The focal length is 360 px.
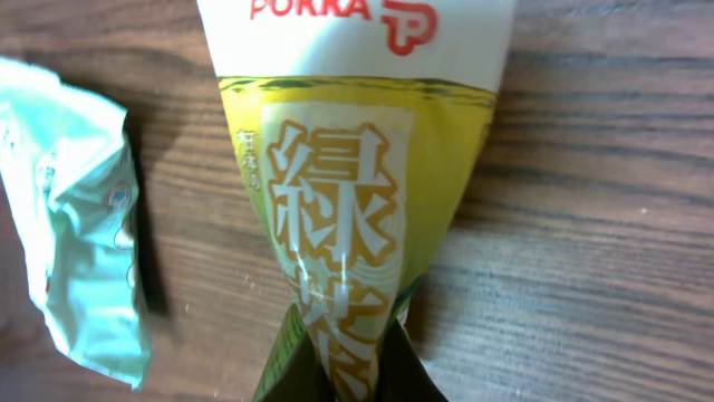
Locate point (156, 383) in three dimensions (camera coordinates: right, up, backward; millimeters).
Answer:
(-107, -100, -195)

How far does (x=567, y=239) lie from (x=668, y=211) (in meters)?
0.024

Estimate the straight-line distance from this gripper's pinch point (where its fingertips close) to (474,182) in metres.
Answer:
0.055

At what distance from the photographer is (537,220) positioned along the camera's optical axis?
0.103m

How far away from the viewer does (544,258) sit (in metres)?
0.106

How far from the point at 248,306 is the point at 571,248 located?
12.2 centimetres

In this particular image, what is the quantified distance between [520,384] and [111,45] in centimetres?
19.1

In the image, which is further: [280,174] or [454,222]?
[454,222]

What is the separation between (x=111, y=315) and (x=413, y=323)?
4.76 inches

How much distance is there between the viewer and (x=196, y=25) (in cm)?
12.1

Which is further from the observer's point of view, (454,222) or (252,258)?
(252,258)

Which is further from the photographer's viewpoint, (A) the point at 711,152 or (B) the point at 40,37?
(B) the point at 40,37

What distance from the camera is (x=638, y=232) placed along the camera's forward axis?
0.313ft

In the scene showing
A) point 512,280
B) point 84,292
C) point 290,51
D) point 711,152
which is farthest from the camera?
point 84,292

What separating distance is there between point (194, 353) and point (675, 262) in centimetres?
19.1

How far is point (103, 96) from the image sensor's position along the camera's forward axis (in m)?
0.145

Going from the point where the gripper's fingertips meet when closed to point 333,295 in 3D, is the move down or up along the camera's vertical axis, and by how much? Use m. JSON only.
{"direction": "up", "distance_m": 0.018}

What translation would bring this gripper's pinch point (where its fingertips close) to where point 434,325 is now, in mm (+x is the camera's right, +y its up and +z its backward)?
(28, -9, -30)

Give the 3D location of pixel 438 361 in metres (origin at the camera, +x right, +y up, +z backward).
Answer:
(0.030, -0.058, -0.129)

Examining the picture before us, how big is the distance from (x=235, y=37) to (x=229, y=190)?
81mm

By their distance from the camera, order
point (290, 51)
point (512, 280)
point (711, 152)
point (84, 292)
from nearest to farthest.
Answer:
1. point (290, 51)
2. point (711, 152)
3. point (512, 280)
4. point (84, 292)

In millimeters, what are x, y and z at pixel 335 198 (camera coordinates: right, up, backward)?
(-3, 0, -61)

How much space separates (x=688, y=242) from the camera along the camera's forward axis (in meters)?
0.092

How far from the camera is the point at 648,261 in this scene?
0.317 feet

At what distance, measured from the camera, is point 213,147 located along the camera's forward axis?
5.26 inches

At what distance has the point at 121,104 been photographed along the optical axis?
0.469 feet

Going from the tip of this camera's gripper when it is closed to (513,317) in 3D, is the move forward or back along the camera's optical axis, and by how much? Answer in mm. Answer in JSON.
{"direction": "forward", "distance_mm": 20}
